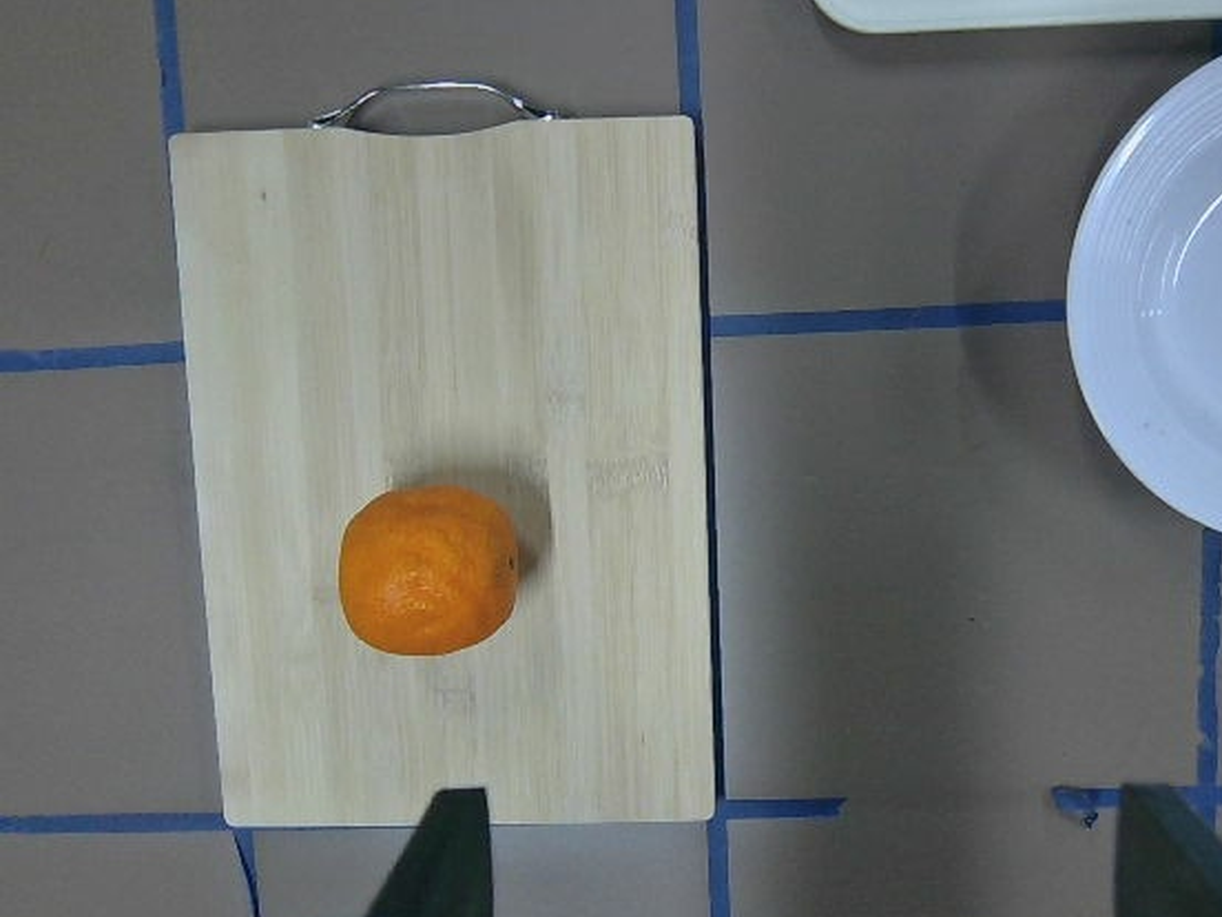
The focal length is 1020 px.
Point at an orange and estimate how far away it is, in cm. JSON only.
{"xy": [428, 572], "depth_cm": 42.4}
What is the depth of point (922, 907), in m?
0.513
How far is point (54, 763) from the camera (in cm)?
51.1
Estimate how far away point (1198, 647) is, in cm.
49.4
